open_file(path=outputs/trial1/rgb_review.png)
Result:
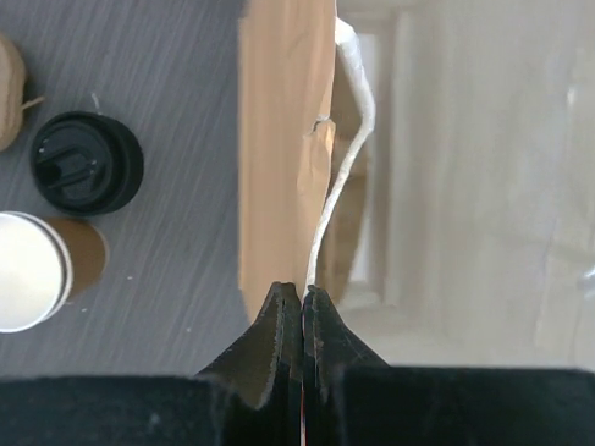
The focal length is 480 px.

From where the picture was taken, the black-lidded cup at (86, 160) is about 403 mm away.
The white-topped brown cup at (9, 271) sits 348 mm from the camera.
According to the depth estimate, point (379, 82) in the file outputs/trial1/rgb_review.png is 347 mm from the camera.
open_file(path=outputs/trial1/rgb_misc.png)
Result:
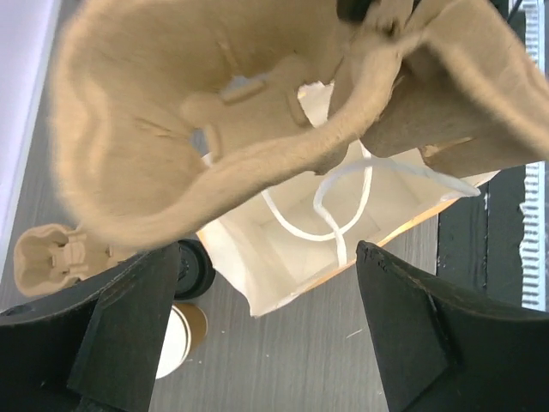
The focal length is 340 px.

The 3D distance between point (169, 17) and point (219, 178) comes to 78 mm.
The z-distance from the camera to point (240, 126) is 133 mm.
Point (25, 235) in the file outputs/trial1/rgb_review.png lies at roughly 346 mm from the camera.
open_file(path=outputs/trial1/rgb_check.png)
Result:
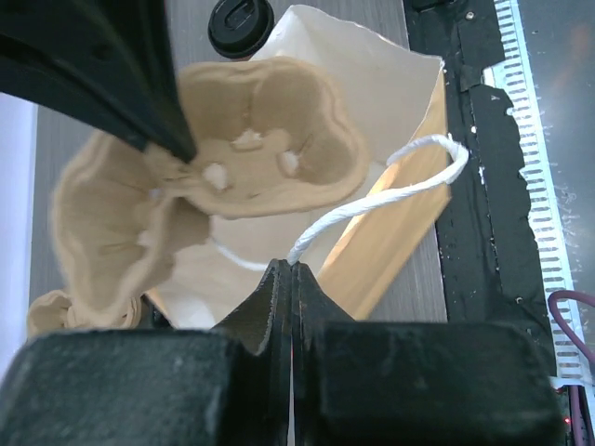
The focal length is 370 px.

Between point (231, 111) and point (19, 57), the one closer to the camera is point (19, 57).
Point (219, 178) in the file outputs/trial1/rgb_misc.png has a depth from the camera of 79 mm.
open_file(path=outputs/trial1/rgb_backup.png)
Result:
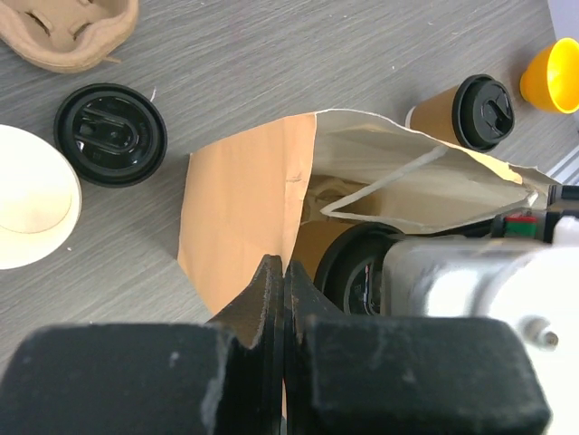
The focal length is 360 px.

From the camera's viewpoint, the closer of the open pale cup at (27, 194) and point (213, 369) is point (213, 369).
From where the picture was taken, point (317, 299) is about 95 mm away.
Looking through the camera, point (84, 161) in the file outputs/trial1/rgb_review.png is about 403 mm away.
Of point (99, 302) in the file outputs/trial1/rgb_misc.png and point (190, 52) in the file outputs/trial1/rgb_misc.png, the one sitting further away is point (190, 52) in the file outputs/trial1/rgb_misc.png.
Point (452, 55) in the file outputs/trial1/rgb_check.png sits 458 mm from the camera.
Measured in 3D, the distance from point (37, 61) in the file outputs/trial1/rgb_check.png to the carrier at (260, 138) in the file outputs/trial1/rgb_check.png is 131 mm.
